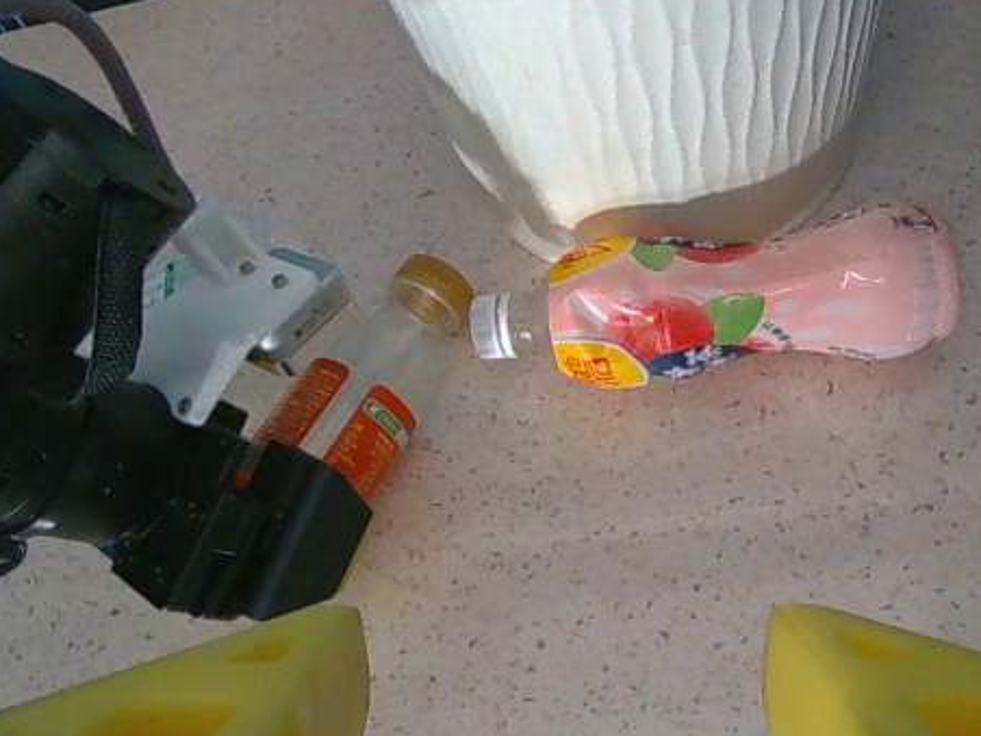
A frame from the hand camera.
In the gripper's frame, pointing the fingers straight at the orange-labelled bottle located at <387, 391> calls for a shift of 7.7 cm to the left and 12.3 cm down.
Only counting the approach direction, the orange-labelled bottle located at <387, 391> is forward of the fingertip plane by 26.6 cm.
